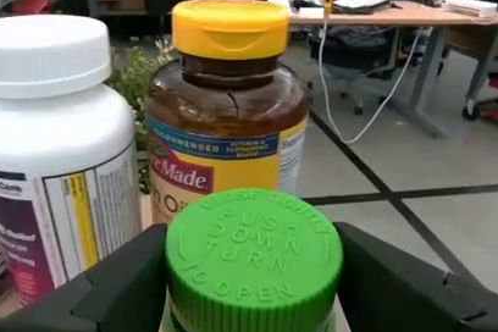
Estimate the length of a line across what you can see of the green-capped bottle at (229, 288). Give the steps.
Physical size ≈ 3.8 cm
Edges: (167, 288), (336, 288)
Size in pixels = 336 - 167 = 169 px
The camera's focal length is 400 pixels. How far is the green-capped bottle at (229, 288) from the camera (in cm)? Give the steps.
Distance = focal length * physical size / size in pixels = 400 * 3.8 / 169 = 9.0 cm
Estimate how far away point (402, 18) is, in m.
2.255
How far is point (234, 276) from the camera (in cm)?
8.7
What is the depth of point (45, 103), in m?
0.140
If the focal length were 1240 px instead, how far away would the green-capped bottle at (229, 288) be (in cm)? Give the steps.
Distance = focal length * physical size / size in pixels = 1240 * 3.8 / 169 = 27.9 cm
